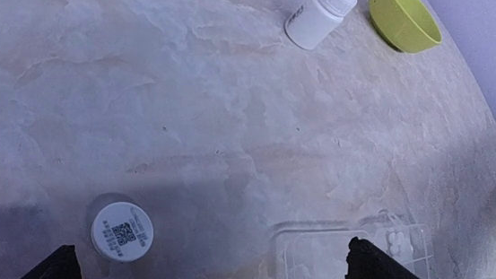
[request] Would the horizontal pixel coordinate of the centre be larger than that of the round white bottle cap @ (x=122, y=228)?
A. yes
B. no
[reply] A
[request] Rotate the picture 90 degrees anticlockwise: which edge, bottom or top, is the round white bottle cap @ (x=122, y=228) now closer to?
A. top
B. bottom
[reply] B
